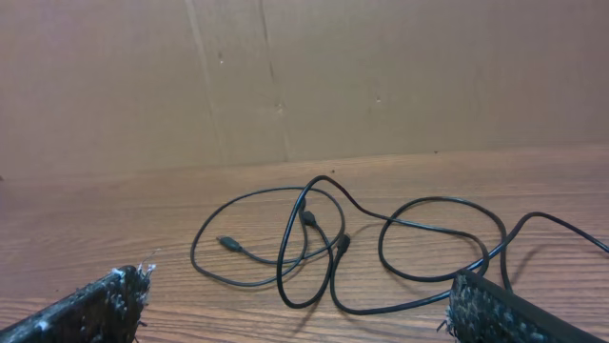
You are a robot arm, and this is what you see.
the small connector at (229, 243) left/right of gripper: left
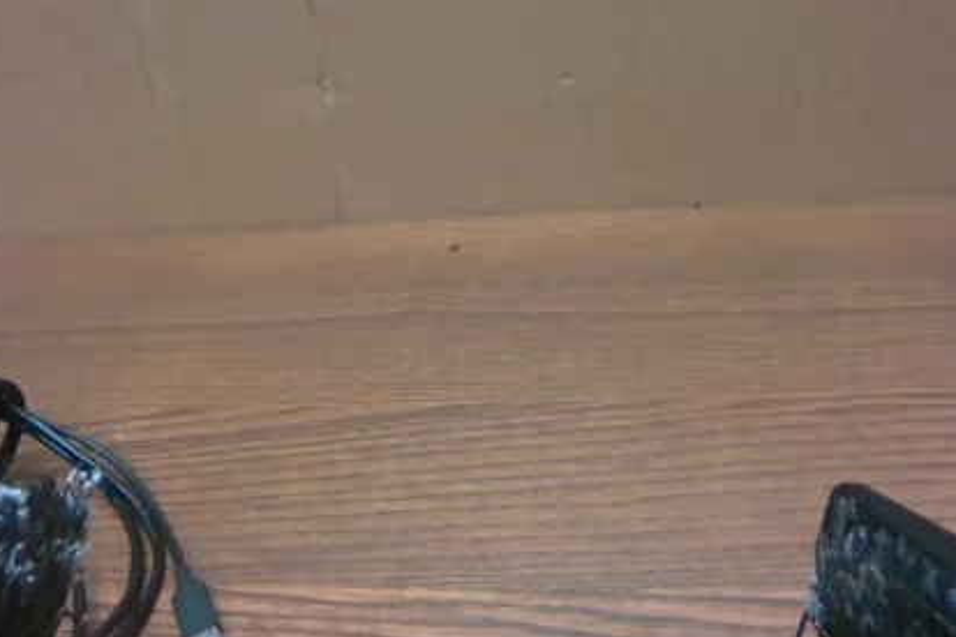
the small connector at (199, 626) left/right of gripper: left
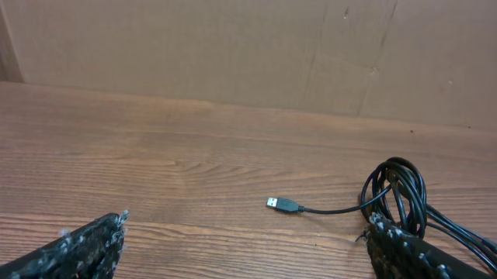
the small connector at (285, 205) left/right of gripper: right
